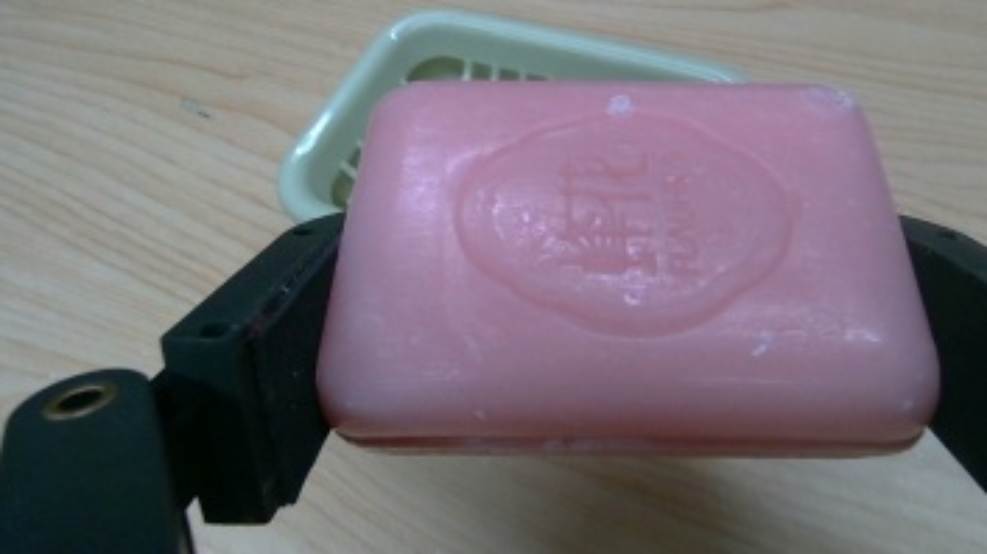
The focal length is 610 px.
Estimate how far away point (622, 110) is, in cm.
8.7
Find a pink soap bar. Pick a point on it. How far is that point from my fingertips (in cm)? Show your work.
Where the fingertips would meet: at (611, 256), depth ≈ 11.2 cm
Pink soap bar: at (624, 278), depth ≈ 7.6 cm
Forward = object depth − fingertip depth = 7.6 − 11.2 = -3.6 cm
Right of the fingertips ≈ -0.1 cm
Down from the fingertips ≈ 0.1 cm
Distance = √(forward² + right² + down²) = √((-3.6)² + (-0.1)² + 0.1²) = 3.6 cm
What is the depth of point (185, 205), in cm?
20.3
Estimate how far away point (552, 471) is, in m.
0.15
